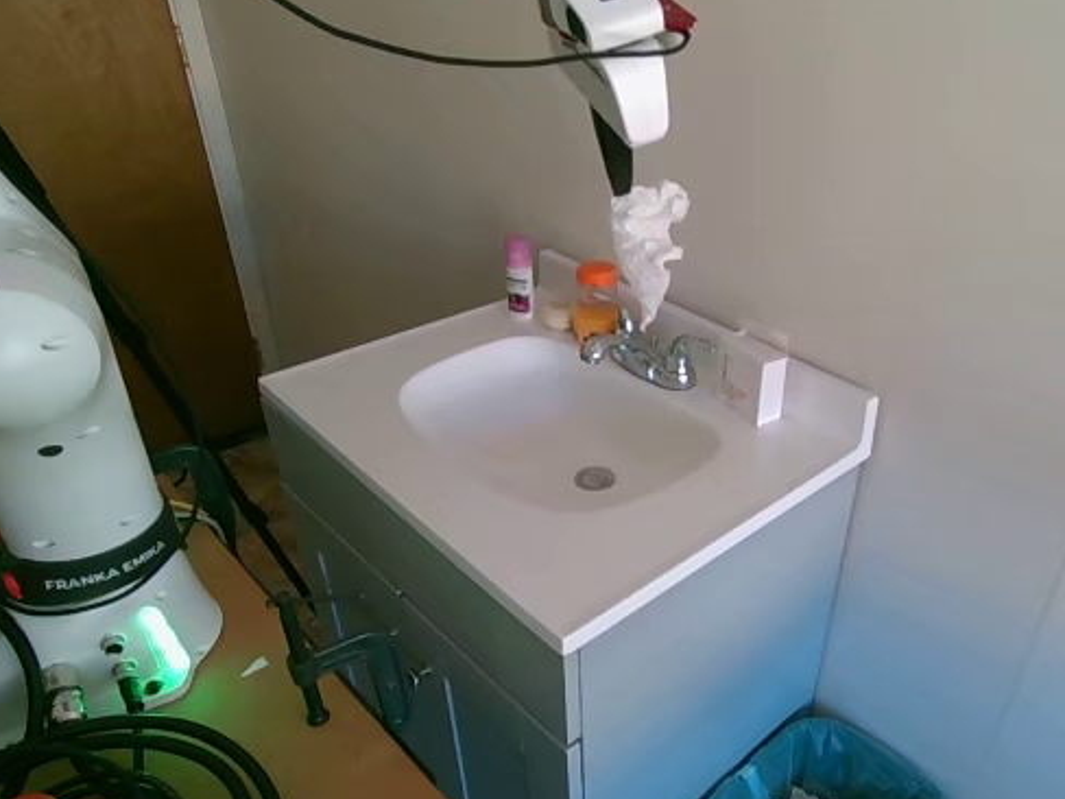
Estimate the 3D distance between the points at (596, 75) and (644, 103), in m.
0.06
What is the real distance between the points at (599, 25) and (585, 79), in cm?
11.1
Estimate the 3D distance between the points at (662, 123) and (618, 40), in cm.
7.2
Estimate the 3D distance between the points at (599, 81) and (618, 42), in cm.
6.5
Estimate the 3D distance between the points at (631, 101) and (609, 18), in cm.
6.0
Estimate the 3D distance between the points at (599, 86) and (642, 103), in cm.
6.2
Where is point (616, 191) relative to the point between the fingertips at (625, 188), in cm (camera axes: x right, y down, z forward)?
-0.8, 0.6, -1.2
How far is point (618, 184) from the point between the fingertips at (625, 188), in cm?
1.8
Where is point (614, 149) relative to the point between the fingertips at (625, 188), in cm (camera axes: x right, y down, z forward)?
-0.8, -2.0, -5.2
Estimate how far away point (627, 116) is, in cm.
68.2
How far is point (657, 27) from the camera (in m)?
0.66
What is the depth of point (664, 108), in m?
0.69
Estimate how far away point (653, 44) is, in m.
0.67
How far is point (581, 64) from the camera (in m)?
0.75
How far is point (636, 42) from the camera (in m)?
0.66
